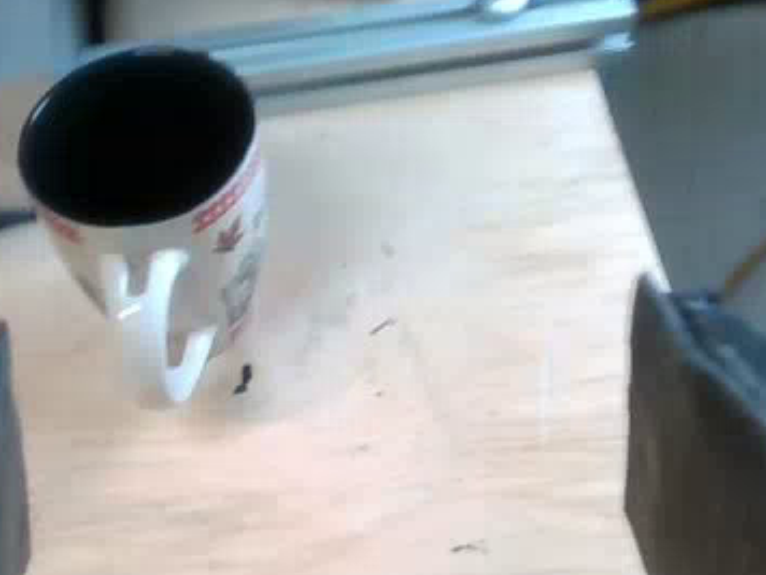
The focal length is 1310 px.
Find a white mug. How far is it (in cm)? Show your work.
Location: (140, 166)
Edge pixels: (95, 61), (238, 331)
Size in the image = sqrt((238 - 95)^2 + (331 - 61)^2) = 306 px
Actual size ≈ 11.2 cm
Depth = focal length * actual size / size in the image = 1310 * 11.2 / 306 = 47.9 cm
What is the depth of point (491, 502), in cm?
44.9
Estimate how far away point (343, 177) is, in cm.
55.8
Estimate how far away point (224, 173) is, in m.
0.421
